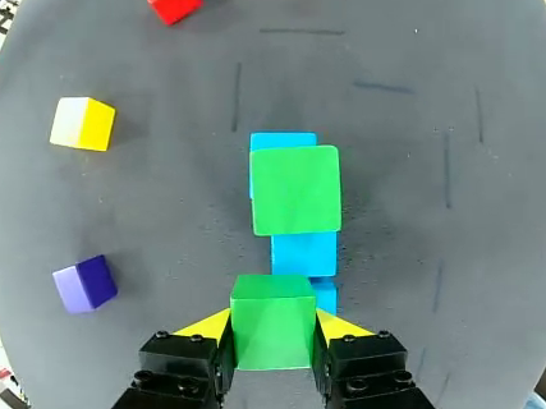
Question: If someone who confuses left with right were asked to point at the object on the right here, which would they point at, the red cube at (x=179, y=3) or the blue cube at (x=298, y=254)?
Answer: the red cube

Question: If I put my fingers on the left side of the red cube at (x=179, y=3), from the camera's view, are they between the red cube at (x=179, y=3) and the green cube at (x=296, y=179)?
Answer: no

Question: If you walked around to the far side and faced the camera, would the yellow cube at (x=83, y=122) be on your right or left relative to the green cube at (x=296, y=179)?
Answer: right

